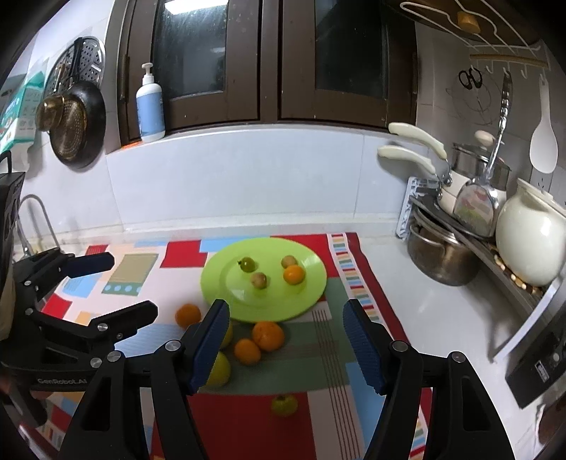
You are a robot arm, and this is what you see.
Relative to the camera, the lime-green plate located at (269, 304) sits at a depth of 0.333 m.
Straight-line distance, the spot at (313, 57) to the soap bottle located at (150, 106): 0.366 m.
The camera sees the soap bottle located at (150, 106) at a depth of 0.323 m.
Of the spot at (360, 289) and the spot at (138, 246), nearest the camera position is the spot at (360, 289).
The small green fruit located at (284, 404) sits 0.185 m from the camera.
